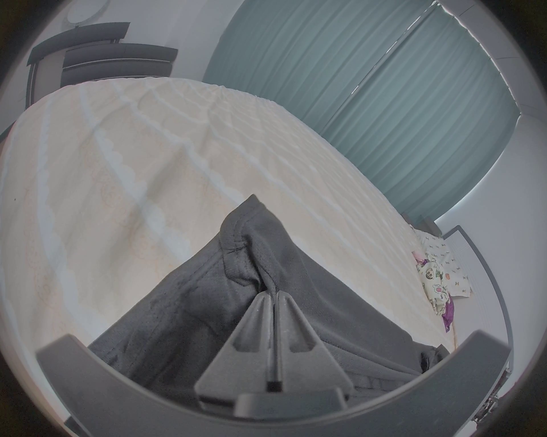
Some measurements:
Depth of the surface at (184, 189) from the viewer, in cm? Somewhere near 11.8 cm.
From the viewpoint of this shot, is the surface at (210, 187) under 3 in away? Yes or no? no
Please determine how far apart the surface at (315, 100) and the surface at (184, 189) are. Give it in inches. It comes to 61.4 in.
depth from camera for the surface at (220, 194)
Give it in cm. Roughly 13.7 cm.
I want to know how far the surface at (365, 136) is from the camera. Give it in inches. Approximately 45.3 in.
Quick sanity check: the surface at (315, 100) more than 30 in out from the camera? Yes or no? yes
